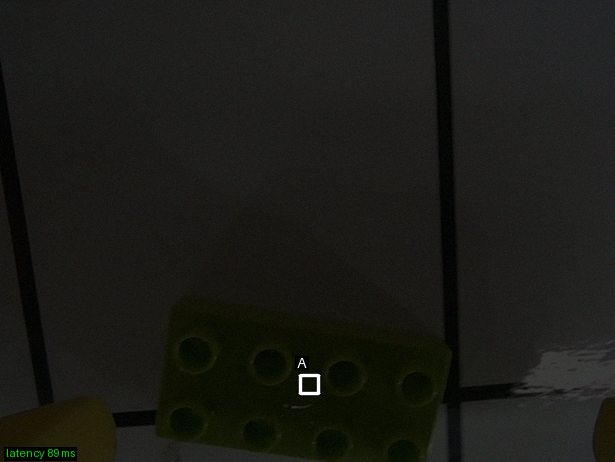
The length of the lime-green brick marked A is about 61 millimeters.
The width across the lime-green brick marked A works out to 31 millimeters.
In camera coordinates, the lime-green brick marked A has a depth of 108 millimeters.
